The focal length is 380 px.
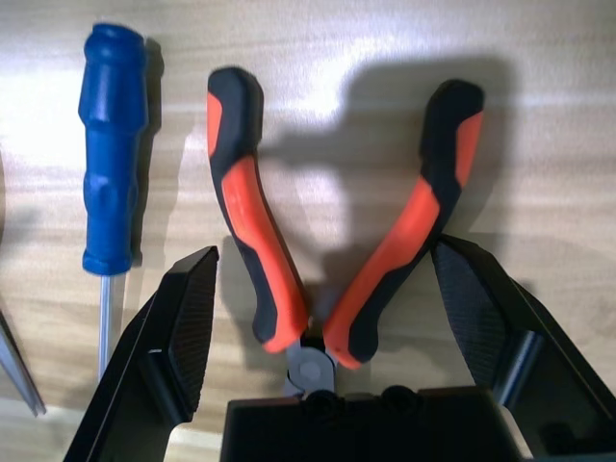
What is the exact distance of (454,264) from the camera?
107 mm

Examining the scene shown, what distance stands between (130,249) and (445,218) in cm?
12.1

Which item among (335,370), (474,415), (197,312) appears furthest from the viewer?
(335,370)

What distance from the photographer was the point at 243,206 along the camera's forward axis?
12.8 centimetres

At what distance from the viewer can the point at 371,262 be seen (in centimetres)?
13.0

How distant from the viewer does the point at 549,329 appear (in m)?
0.077

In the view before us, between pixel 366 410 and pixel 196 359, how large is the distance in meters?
0.051

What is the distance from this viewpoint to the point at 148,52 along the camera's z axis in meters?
0.141

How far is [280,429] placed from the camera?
0.061 m

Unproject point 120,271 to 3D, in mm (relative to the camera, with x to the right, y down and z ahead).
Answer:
(-73, 16, 151)

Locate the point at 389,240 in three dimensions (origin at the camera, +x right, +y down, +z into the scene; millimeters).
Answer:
(29, 3, 126)

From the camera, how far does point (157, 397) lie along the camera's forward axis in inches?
3.25

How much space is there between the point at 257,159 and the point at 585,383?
0.112 meters

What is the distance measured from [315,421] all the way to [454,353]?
3.95 inches

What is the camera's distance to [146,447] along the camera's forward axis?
7.9 centimetres

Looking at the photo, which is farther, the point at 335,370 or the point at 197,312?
the point at 335,370

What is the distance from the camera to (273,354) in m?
0.161

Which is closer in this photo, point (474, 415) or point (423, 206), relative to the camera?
point (474, 415)

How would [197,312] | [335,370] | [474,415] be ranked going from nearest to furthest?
[474,415]
[197,312]
[335,370]

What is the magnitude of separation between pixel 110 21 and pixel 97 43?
27 mm

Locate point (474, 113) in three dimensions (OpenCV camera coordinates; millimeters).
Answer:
(51, -35, 111)

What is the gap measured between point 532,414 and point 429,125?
0.267 feet
